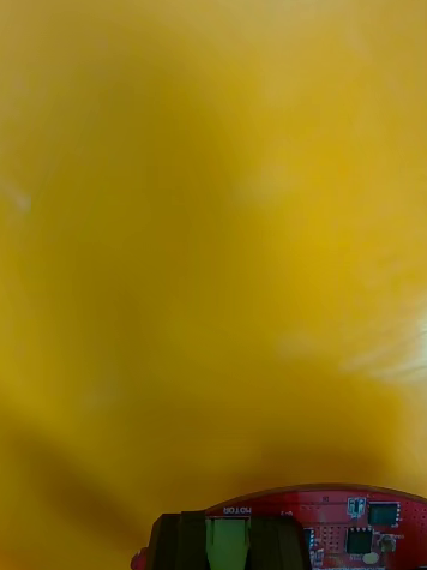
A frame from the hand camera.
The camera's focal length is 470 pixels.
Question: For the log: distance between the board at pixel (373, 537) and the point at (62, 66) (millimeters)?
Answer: 113 millimeters

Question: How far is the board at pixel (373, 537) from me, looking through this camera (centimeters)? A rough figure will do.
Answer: 10 centimeters

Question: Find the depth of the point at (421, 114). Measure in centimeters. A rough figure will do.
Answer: 8 centimeters

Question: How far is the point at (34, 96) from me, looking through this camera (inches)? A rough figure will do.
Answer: 3 inches

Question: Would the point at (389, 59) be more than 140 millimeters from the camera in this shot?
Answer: no

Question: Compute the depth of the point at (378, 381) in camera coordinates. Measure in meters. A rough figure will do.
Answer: 0.11 meters

